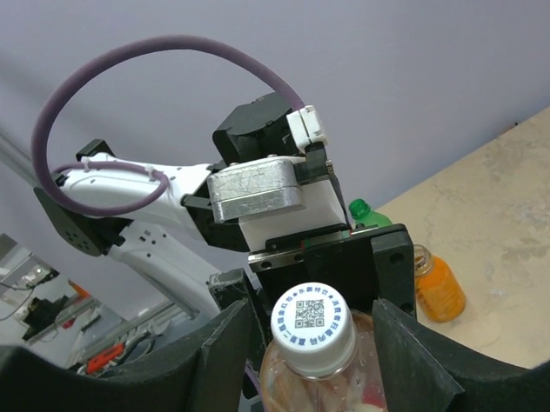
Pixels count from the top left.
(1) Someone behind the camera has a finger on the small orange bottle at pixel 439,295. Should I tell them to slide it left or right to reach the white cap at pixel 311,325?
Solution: left
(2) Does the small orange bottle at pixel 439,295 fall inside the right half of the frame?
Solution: yes
